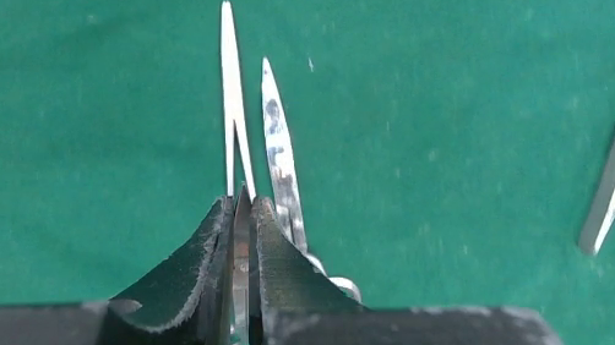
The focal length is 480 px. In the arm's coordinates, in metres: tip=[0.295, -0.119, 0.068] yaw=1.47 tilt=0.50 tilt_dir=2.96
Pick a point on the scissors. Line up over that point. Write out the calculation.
Scissors: at (277, 130)
Going straight down, the gripper lands at: (245, 141)
Offset right in the picture ≈ 0.014 m
Offset up in the picture ≈ 0.004 m
Picture right, in the arm's axes = (cos(yaw), sin(yaw)) = (cos(1.47), sin(1.47)) = (0.101, 0.995)
Picture up, in the arm's axes = (-sin(yaw), cos(yaw)) = (-0.995, 0.101)
Move = offset right · picture right + offset up · picture up = 0.014 · (0.101, 0.995) + 0.004 · (-0.995, 0.101) = (-0.003, 0.014) m
Target = tip + move = (0.295, -0.119) + (-0.003, 0.014) = (0.292, -0.105) m
Distance to move = √((-0.003)² + 0.014²) = 0.014 m
Lined up to begin with (within 0.02 m)? 0.014 < 0.02, so yes
